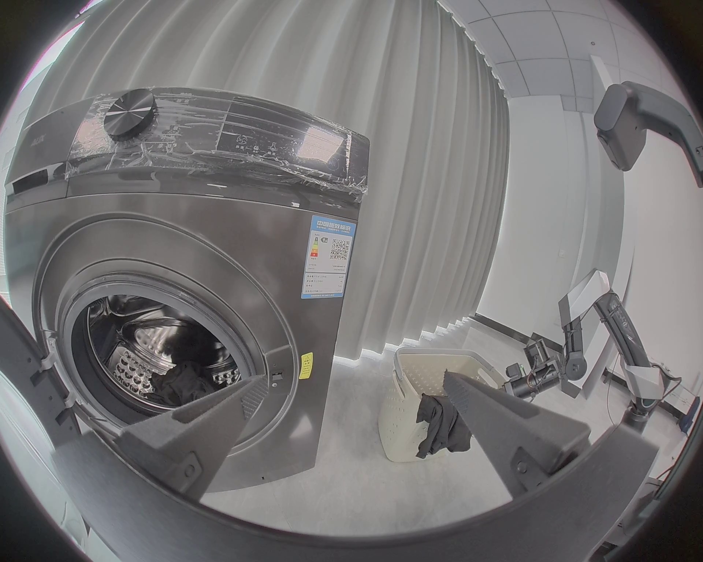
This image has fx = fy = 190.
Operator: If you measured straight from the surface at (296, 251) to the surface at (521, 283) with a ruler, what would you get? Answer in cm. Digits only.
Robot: 240.2
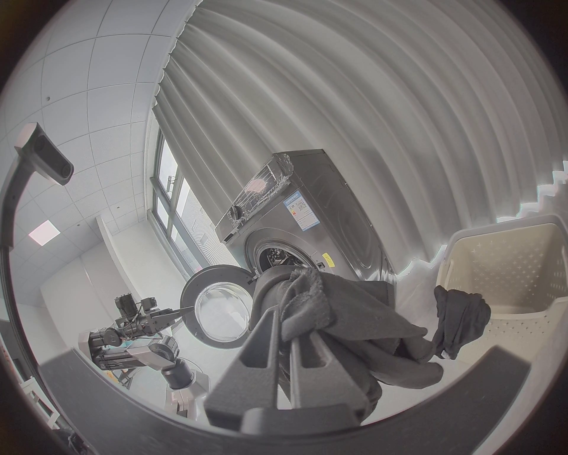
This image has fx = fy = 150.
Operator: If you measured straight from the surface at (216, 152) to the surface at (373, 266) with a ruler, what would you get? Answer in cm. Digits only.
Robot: 130.8
